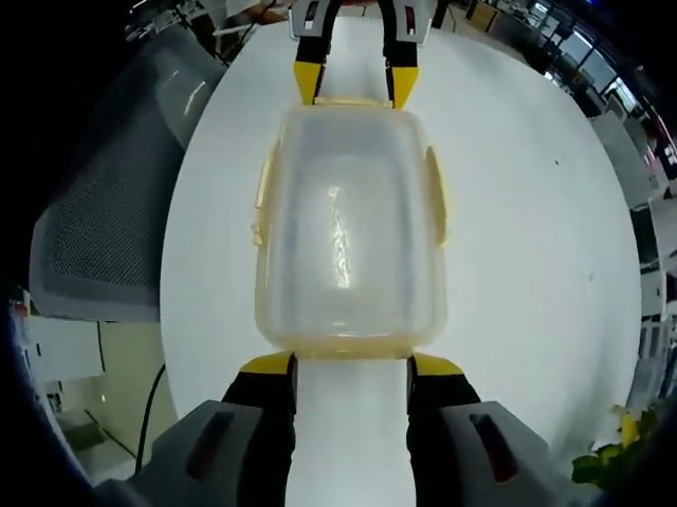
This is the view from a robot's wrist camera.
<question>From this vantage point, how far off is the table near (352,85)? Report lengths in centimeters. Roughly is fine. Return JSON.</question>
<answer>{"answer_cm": 24}</answer>
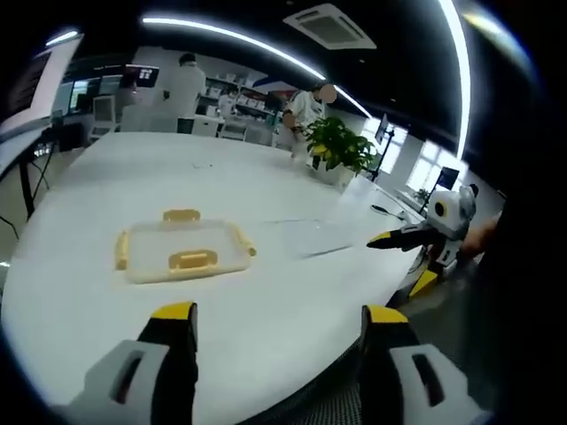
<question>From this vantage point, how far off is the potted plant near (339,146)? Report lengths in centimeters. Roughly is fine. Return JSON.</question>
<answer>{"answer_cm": 78}</answer>
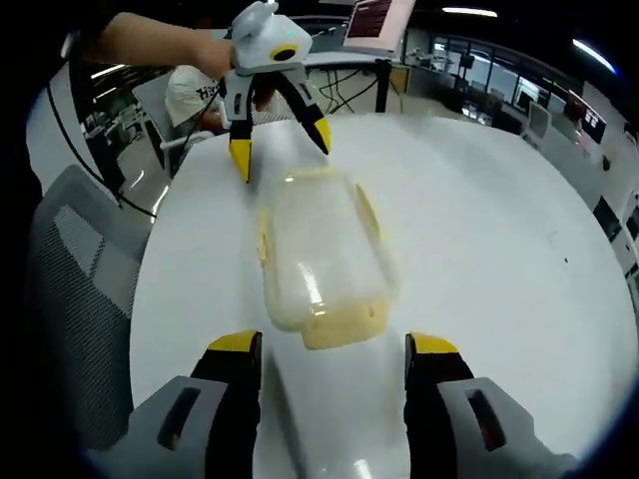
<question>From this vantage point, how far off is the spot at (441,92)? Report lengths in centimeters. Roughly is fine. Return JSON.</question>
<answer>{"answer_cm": 328}</answer>
